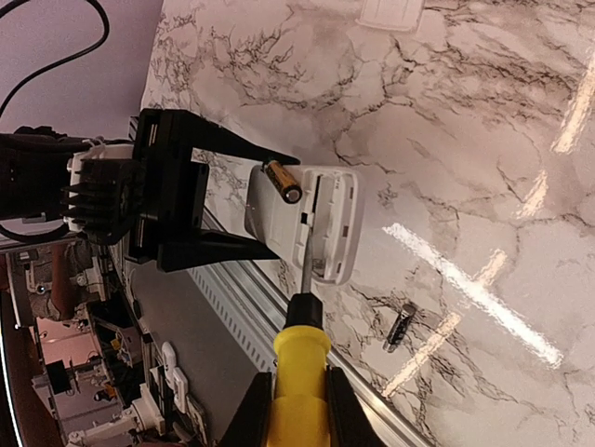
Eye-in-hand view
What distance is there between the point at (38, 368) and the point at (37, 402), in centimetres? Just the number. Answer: 49.4
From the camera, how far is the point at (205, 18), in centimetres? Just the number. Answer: 37.0
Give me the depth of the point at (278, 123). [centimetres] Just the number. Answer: 29.3
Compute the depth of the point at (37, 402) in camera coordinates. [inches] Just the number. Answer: 88.7
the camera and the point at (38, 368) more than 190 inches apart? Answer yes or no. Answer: no
